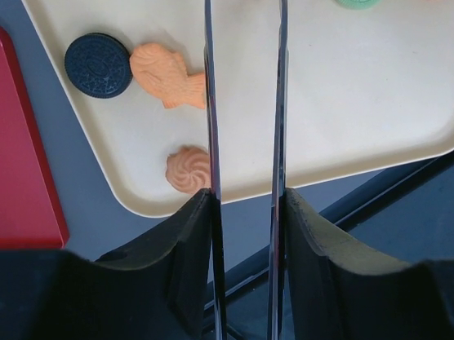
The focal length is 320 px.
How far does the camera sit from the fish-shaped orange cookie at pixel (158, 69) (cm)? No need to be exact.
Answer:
Roughly 23 centimetres.
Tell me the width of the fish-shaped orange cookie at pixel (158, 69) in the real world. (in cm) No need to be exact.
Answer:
The fish-shaped orange cookie at pixel (158, 69): about 3 centimetres.
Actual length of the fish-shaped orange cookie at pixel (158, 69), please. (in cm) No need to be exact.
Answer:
I make the fish-shaped orange cookie at pixel (158, 69) about 6 centimetres.
